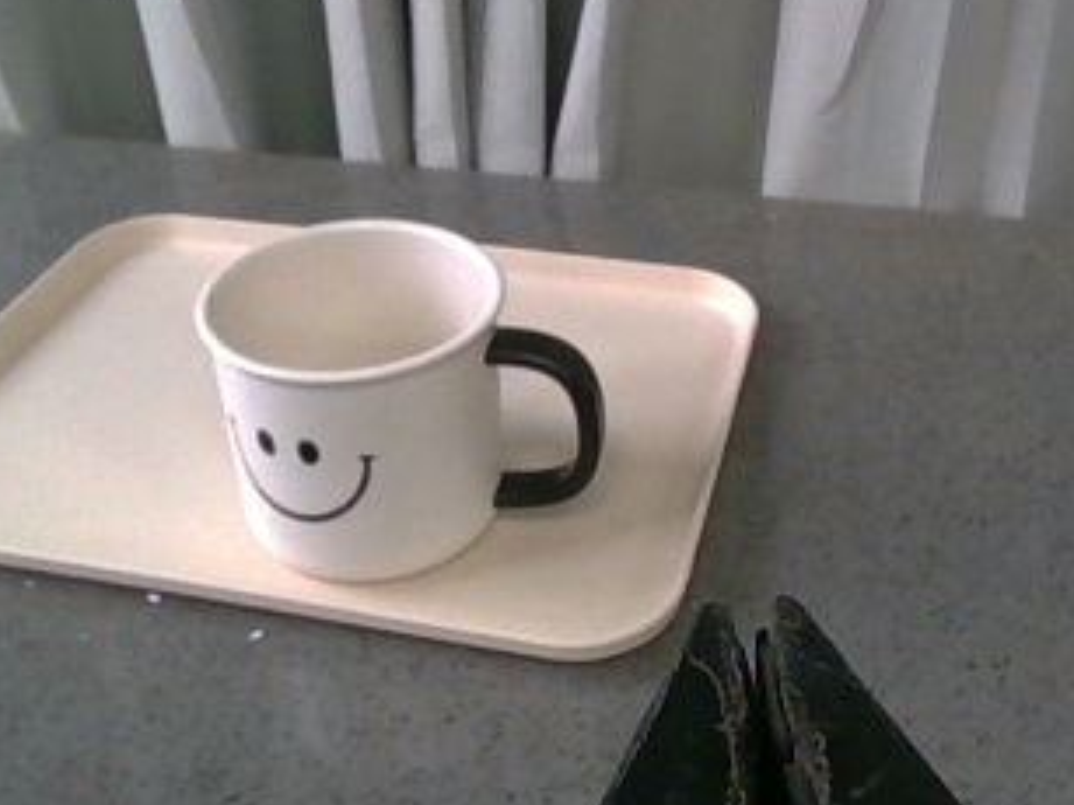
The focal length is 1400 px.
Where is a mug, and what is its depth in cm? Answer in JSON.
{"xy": [351, 337], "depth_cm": 49.0}
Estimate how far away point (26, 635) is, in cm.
43.5
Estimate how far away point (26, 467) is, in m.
0.504
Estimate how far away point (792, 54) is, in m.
0.644
